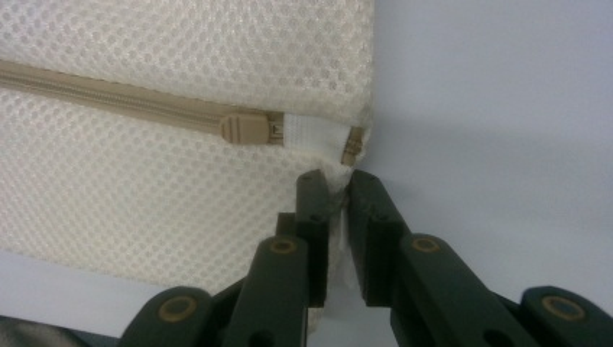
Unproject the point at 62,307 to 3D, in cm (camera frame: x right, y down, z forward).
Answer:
(-13.5, 7.4, 17.3)

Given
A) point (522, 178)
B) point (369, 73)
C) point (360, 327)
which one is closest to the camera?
point (369, 73)

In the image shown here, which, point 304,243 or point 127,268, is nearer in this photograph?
point 304,243

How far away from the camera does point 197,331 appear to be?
5.0 centimetres

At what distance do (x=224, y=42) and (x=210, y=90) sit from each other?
0.052 ft

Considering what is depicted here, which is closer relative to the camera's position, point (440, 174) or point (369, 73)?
point (369, 73)

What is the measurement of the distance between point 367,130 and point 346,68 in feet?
0.080

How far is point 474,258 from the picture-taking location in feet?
0.427

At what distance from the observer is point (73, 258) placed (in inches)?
6.37

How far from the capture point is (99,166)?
132mm

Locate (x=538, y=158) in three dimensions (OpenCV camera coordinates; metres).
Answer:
(0.087, -0.006, 0.116)

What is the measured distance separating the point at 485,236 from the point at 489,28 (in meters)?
0.078

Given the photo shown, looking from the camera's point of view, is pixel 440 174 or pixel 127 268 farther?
pixel 127 268

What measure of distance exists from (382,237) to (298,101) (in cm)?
4.9

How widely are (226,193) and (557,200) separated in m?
0.128

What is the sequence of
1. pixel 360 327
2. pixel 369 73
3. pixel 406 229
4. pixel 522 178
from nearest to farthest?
1. pixel 406 229
2. pixel 369 73
3. pixel 522 178
4. pixel 360 327

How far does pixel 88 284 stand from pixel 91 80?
0.373 ft

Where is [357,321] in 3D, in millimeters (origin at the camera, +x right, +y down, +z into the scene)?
(25, 71, 149)

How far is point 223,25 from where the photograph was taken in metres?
0.097

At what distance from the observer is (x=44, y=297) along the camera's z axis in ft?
0.567

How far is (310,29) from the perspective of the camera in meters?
0.094

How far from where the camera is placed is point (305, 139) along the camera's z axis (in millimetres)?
105

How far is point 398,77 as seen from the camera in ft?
0.377
